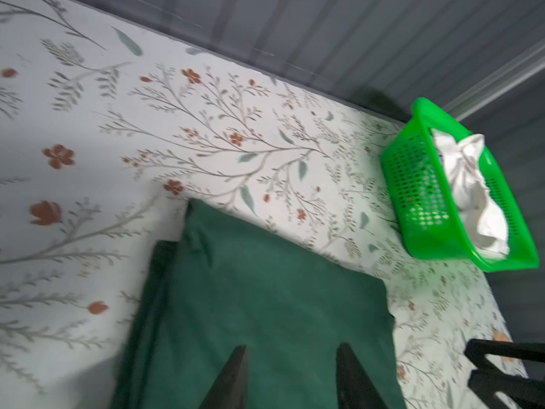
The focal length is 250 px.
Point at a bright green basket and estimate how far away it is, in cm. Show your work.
Pixel: (434, 233)
Edges: (412, 112), (478, 267)
Size in the image = √((478 − 412)² + (267 − 112)²) = 168 px
Actual size ≈ 21.9 cm
Distance from the camera = focal length × actual size / size in the image = 250 × 21.9 / 168 = 32.6 cm
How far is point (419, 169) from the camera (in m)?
0.376
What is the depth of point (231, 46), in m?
0.327
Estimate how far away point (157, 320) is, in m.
0.165
